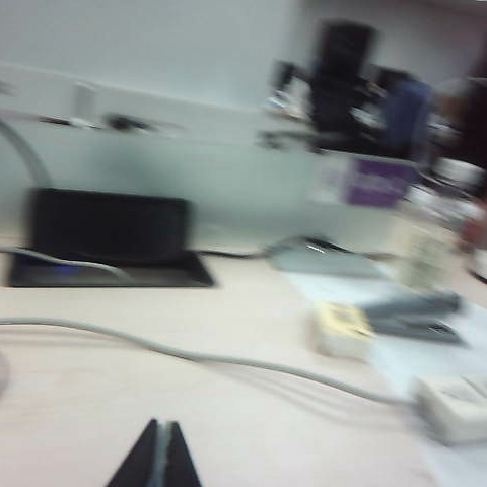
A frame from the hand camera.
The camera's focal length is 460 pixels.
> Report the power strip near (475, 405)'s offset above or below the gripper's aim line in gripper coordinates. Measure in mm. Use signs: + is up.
-232
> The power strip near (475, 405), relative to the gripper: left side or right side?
right
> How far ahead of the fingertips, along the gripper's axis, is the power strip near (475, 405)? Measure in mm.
216
